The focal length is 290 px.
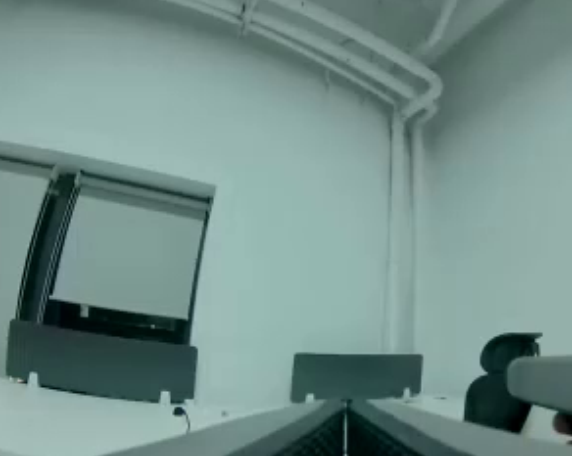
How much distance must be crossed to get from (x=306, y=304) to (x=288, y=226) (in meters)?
0.421

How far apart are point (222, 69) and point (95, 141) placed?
0.822 meters

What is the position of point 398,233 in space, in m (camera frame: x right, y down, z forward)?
(0.700, 0.030, 1.762)

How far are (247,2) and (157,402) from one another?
2000 mm

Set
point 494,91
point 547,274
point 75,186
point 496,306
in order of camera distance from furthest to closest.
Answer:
point 494,91
point 75,186
point 496,306
point 547,274

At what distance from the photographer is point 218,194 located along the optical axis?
4.831 ft

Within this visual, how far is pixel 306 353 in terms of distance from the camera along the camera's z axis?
1299 mm

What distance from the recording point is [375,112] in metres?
2.059

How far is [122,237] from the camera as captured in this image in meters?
1.451

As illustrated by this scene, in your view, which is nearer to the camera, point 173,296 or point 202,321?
point 202,321

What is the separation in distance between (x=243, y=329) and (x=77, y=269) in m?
0.865

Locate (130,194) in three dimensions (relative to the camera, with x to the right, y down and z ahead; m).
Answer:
(-0.805, -0.179, 1.505)

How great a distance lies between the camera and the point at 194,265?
5.027ft

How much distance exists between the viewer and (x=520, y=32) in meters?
1.440

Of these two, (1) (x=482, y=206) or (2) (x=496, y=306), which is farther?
(1) (x=482, y=206)

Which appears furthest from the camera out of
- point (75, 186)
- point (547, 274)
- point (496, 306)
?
point (75, 186)

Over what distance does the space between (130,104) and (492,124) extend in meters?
2.085

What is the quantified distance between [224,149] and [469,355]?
175.0 cm

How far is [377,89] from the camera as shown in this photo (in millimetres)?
1935

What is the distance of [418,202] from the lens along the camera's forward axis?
1872 mm

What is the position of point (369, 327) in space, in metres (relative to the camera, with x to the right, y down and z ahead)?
(0.462, 0.569, 1.570)

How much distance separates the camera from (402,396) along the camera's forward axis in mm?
1380

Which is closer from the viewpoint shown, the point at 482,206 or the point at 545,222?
the point at 545,222
